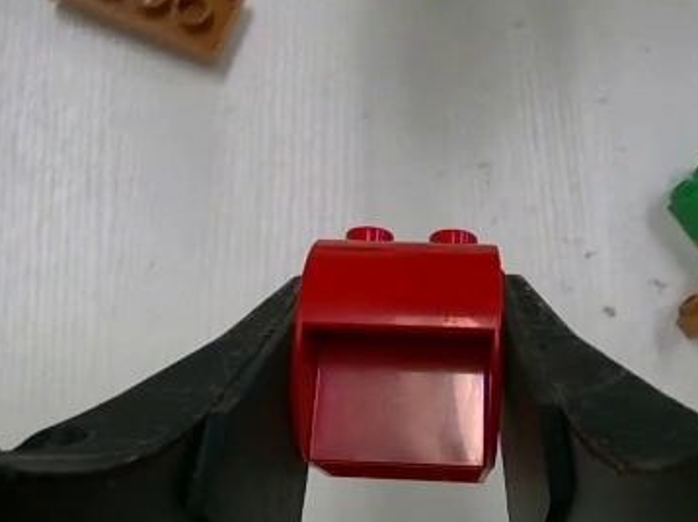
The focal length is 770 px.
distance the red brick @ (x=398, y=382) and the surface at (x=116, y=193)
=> 18.9cm
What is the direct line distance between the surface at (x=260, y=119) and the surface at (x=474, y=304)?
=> 19.3cm
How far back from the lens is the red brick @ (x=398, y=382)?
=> 11.9cm
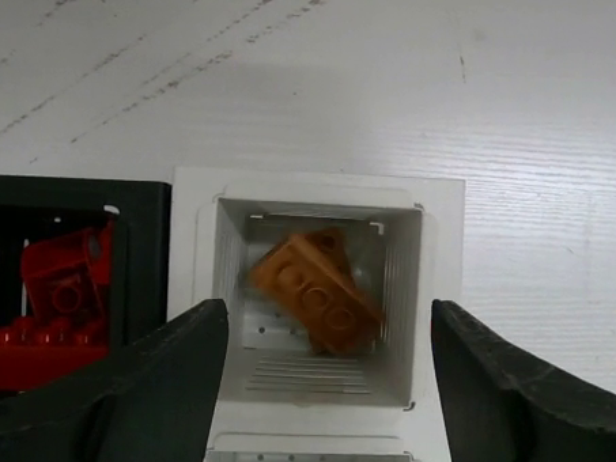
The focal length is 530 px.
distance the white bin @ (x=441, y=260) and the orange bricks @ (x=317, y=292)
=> 9.7cm
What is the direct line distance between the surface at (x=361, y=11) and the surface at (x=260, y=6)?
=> 6.1cm
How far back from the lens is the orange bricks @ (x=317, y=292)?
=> 27.7cm
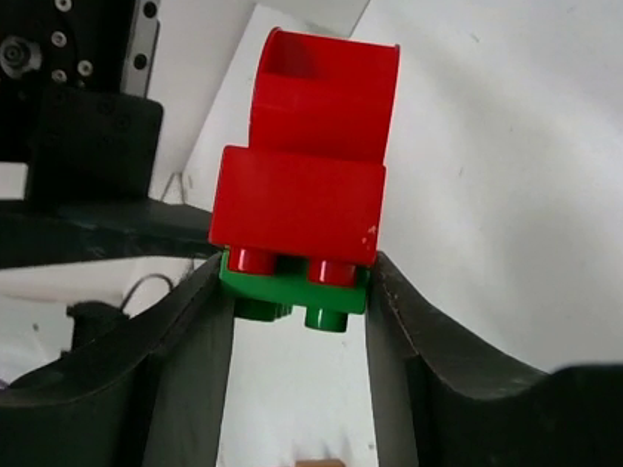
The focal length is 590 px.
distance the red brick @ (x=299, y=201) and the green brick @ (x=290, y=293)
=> 2.0cm
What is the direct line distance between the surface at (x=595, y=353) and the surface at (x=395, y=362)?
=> 19.2cm
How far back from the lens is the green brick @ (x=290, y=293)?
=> 12.0cm
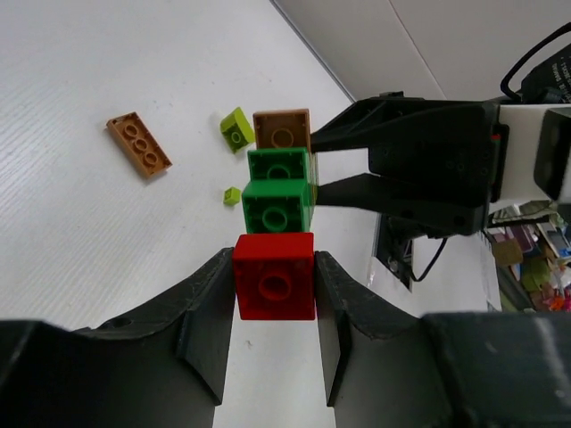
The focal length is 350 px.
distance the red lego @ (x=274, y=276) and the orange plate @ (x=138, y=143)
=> 27.4cm
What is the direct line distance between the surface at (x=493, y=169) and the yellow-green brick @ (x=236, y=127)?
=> 30.3cm
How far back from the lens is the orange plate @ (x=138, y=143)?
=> 34.8cm
